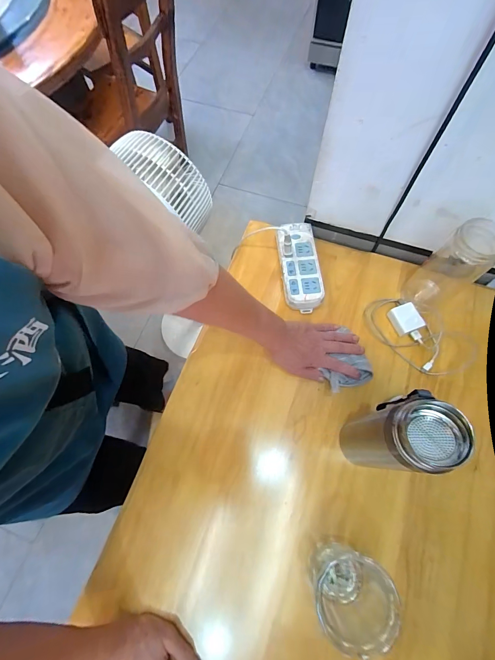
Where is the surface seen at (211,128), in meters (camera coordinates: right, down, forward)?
(-0.212, -1.197, 1.856)

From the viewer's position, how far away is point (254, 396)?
21.76 inches

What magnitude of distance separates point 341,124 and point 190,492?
0.596 m

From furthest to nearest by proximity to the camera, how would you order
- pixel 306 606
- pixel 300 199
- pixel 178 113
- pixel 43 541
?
1. pixel 300 199
2. pixel 178 113
3. pixel 43 541
4. pixel 306 606

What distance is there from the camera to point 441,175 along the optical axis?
0.464 meters

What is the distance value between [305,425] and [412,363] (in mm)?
225

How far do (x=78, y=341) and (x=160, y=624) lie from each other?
396 millimetres

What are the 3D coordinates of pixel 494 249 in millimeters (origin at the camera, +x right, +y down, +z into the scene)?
(350, -115, 442)

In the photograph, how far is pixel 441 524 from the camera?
472 mm

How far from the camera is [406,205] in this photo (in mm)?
535

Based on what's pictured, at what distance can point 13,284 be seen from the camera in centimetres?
15.8

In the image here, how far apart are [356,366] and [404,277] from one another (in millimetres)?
230

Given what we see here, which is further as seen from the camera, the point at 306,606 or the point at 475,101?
the point at 306,606

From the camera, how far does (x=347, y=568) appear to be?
44.5cm

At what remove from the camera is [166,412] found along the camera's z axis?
532mm

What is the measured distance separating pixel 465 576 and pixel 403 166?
62.0 centimetres

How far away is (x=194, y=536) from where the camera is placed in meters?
0.457

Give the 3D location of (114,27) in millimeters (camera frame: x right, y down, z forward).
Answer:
(-361, -824, 849)

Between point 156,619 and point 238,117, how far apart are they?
89.37 inches

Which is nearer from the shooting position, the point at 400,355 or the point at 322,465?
the point at 322,465

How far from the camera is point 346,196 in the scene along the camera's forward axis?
55.2 cm

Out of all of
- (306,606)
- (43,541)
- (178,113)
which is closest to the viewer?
(306,606)

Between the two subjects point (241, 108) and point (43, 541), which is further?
point (241, 108)
